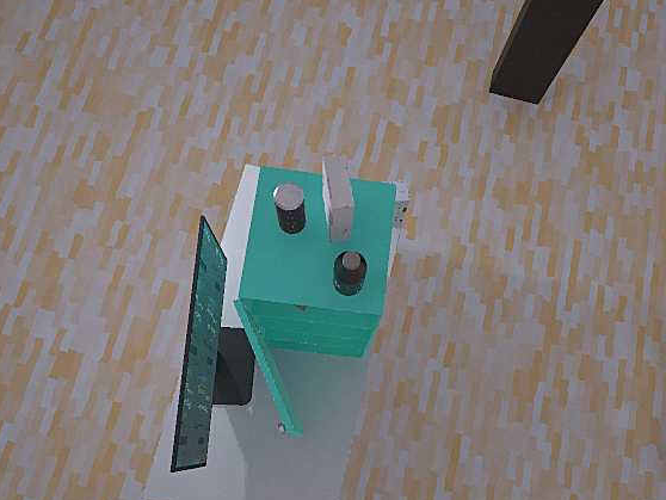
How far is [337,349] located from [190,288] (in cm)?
114.0

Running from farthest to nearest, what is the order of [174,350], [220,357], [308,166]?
1. [308,166]
2. [174,350]
3. [220,357]

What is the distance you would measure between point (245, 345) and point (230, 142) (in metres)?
1.41

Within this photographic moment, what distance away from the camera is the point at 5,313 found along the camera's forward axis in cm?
265.2

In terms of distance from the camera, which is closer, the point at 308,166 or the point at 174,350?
the point at 174,350

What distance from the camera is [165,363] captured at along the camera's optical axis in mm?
2594

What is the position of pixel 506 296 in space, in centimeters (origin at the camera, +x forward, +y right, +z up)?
(270.4, 78.9, -21.0)

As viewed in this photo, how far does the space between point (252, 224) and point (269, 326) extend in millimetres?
342

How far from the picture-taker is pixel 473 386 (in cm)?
257.7

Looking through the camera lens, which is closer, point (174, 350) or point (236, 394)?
point (236, 394)

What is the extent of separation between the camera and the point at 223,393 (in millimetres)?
1708

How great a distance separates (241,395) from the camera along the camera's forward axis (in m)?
1.71

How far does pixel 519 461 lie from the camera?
2481 millimetres

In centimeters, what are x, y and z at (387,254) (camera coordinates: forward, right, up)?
(119.5, 10.7, -0.9)

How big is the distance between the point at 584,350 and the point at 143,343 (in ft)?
6.33

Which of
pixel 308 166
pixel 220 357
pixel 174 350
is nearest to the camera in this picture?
pixel 220 357

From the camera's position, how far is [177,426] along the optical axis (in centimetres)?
123.0

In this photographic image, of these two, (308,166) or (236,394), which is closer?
(236,394)

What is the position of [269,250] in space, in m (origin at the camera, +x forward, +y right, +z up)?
(1.194, -0.123, -0.001)

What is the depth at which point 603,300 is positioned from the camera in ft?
8.87

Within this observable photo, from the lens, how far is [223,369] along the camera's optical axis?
1.73 m

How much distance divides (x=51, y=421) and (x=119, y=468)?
33.9 centimetres

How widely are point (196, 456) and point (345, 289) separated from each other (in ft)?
1.95
